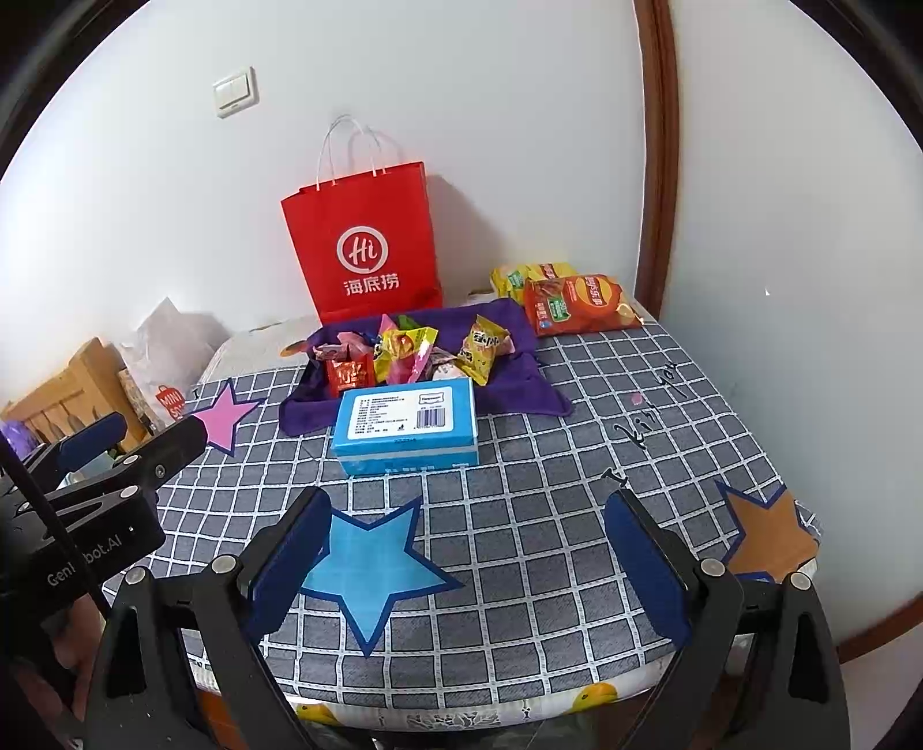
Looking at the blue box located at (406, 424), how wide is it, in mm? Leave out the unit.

100

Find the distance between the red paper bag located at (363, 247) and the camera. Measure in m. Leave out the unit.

0.515

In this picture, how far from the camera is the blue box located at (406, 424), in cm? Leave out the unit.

36.6

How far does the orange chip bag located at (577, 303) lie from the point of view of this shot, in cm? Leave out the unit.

54.3

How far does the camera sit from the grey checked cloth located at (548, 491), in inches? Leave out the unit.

14.0

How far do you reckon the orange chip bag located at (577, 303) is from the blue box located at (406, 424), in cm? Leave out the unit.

34.6

